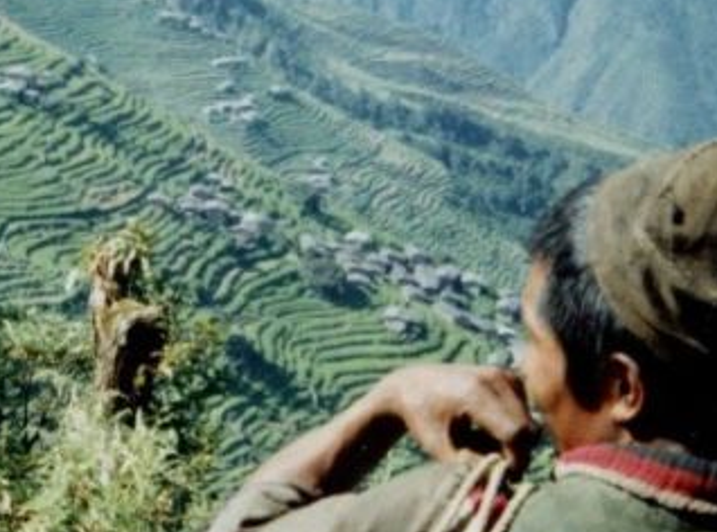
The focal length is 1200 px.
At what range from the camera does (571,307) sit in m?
1.38

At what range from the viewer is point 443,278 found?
6540cm

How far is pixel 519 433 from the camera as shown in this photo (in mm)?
1432

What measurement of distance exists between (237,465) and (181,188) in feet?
98.2

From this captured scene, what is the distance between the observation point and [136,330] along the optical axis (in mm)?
5327

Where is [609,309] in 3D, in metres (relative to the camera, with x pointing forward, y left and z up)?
(1.34, -0.28, -0.05)

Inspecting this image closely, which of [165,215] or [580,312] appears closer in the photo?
[580,312]

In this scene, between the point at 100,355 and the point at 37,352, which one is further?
the point at 37,352

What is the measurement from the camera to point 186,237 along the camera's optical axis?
5686cm

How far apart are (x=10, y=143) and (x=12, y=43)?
1478 centimetres

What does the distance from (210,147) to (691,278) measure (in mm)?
71159

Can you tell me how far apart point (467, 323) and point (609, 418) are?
59746 millimetres

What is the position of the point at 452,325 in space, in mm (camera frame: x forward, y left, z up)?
(59160, -4670, -2981)

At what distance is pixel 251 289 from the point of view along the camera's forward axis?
2177 inches

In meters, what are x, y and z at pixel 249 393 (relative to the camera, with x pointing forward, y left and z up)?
(43.63, 3.97, -4.66)

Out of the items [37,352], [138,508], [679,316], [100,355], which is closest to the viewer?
[679,316]

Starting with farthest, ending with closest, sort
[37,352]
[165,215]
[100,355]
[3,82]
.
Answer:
[3,82] → [165,215] → [37,352] → [100,355]

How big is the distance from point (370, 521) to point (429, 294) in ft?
206

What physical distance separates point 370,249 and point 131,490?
61.6m

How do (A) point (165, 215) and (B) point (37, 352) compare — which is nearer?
(B) point (37, 352)

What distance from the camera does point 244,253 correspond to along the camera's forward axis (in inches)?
2292

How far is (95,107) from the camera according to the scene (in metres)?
70.5

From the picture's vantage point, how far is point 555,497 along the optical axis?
1347 mm
